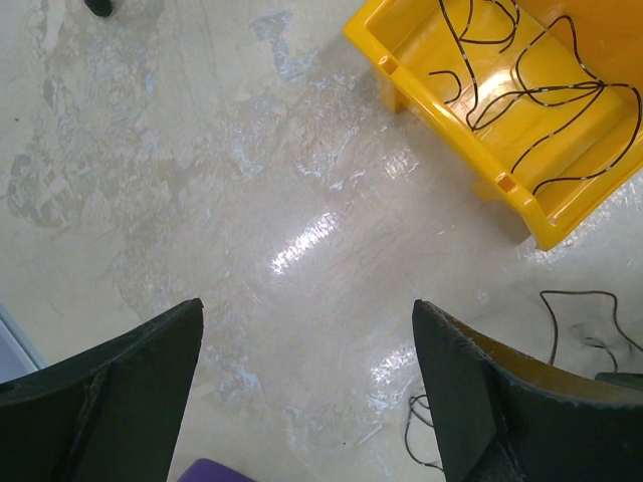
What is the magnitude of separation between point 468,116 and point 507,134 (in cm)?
3.0

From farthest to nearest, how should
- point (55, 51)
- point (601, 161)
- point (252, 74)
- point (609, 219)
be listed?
1. point (55, 51)
2. point (252, 74)
3. point (609, 219)
4. point (601, 161)

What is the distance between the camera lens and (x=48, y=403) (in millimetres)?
65

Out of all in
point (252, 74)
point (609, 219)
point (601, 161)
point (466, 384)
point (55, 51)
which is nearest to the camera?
point (466, 384)

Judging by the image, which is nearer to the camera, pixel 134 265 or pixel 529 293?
pixel 529 293

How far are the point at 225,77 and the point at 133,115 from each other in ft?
0.286

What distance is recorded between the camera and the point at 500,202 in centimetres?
27.8

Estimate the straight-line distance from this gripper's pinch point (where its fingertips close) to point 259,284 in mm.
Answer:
174

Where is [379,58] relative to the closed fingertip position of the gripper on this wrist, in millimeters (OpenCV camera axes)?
(36, -125, 63)

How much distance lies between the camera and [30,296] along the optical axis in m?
0.356

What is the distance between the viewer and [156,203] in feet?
1.072

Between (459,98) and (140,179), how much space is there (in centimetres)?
26.1

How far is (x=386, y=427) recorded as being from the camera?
0.305 m

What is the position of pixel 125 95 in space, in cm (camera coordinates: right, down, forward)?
(-17.0, -12.4, 32.5)

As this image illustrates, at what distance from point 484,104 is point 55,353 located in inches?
16.50

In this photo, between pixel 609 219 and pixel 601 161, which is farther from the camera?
pixel 609 219

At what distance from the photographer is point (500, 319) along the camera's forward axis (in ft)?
0.934

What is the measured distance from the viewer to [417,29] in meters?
0.273

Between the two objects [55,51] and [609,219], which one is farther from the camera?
[55,51]

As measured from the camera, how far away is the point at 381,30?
22.7cm

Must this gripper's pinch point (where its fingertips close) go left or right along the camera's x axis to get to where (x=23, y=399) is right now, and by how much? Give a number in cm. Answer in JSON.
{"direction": "left", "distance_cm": 4.2}

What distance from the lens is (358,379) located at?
307 millimetres

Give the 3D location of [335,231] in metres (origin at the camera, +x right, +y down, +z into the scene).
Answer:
(0.005, -0.010, 0.302)

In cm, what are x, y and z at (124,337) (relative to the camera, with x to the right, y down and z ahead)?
(-5.5, 2.5, 10.5)

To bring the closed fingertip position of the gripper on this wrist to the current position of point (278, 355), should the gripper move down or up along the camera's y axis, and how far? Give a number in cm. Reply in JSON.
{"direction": "down", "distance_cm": 6.6}

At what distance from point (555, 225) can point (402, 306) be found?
0.387ft

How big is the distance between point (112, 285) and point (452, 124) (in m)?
0.304
